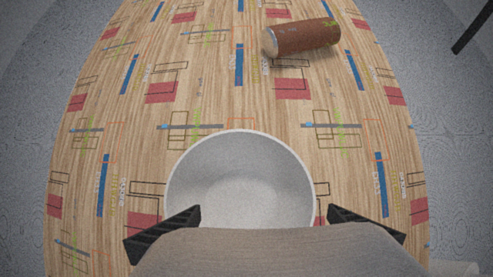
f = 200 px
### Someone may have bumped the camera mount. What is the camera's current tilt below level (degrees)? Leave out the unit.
69

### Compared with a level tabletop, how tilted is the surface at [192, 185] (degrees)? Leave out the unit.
58

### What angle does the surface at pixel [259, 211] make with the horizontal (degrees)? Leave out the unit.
0

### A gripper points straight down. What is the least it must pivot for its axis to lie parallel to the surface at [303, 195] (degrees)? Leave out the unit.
12

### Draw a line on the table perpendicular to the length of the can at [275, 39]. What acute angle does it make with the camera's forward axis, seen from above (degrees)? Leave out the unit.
22

